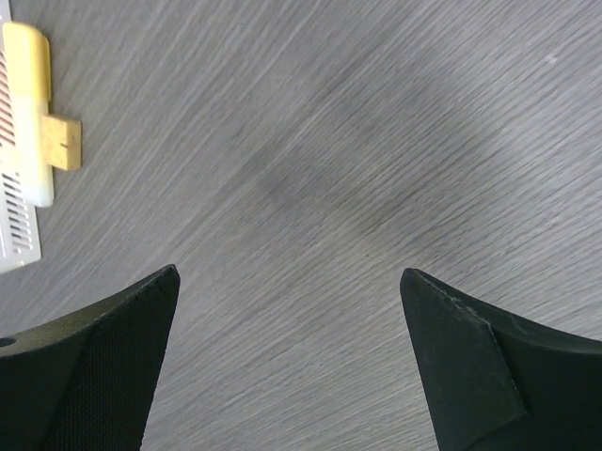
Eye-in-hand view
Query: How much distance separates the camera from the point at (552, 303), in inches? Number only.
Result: 6.7
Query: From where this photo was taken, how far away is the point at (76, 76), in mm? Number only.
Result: 234
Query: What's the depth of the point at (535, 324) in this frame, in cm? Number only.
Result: 8.8
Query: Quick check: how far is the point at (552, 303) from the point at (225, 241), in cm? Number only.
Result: 17.6
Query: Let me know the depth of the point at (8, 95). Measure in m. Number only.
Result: 0.248
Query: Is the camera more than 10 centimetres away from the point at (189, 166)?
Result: yes
